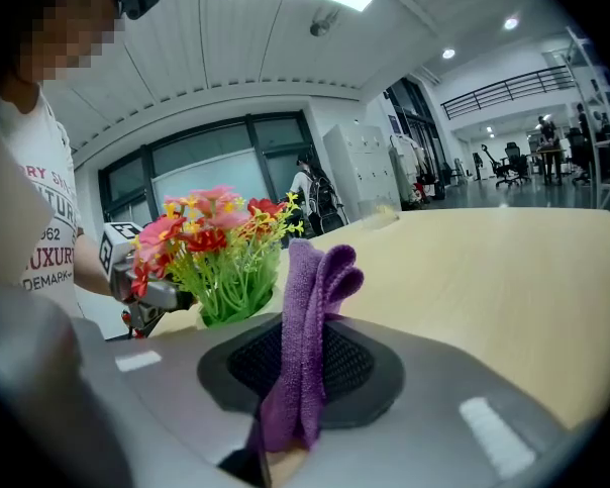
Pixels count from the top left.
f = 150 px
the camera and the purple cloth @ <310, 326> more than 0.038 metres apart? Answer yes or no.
yes
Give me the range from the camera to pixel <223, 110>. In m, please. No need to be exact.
around 1.7 metres
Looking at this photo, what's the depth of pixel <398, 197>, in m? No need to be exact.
around 2.3 metres
